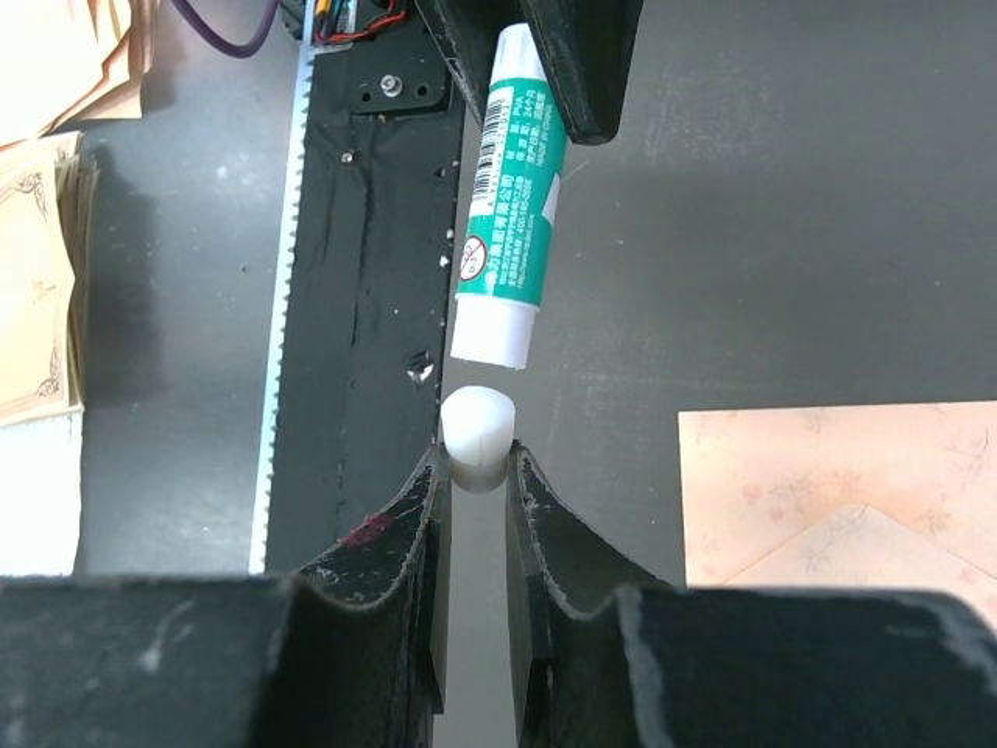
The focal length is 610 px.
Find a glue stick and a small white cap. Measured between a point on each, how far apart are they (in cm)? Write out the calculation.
Glue stick: at (524, 139), depth: about 12.9 cm
Small white cap: at (493, 328), depth: about 13.2 cm
Offset across the image: about 4.0 cm
Depth offset = 13.2 - 12.9 = 0.3 cm
Total distance = sqrt(offset across the image^2 + depth offset^2) = sqrt(4.0^2 + 0.3^2) = 4.0 cm
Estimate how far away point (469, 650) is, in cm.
35.6
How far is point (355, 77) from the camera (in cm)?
39.4
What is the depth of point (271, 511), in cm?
40.3
